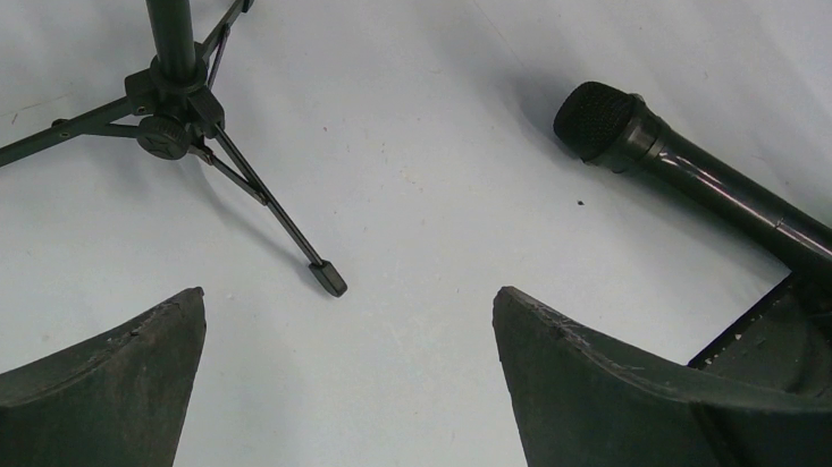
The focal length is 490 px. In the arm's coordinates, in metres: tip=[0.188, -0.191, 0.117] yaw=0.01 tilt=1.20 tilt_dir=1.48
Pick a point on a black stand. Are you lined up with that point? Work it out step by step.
Black stand: pixel (171, 98)
Spot straight below the gripper: (300, 342)
Error right in the image: about -0.065 m
Error up in the image: about 0.092 m
Image right, in the arm's axes = (cos(yaw), sin(yaw)) = (cos(0.01), sin(0.01)) = (1.000, 0.010)
Image up, in the arm's axes = (-sin(yaw), cos(yaw)) = (-0.010, 1.000)
Move = error right * image right + error up * image up = -0.065 * (1.000, 0.010) + 0.092 * (-0.010, 1.000) = (-0.066, 0.091) m
Goal = tip + move = (0.188, -0.191) + (-0.066, 0.091) = (0.122, -0.100) m
Length of the move = sqrt((-0.066)^2 + 0.091^2) = 0.112 m
Lined up (within 0.02 m)? 0.112 >= 0.02, so no
